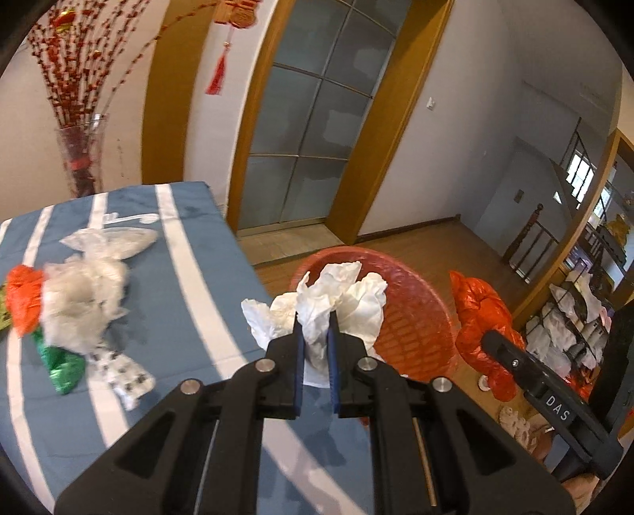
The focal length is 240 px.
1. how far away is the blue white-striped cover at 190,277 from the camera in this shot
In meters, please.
0.263 meters
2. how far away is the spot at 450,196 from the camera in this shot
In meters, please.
2.634 meters
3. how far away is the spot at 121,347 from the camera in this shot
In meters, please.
0.166 meters
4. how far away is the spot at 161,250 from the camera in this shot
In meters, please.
0.277 meters
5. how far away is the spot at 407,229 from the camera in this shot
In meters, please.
2.427 meters
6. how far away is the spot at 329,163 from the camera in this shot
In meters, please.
1.583 meters
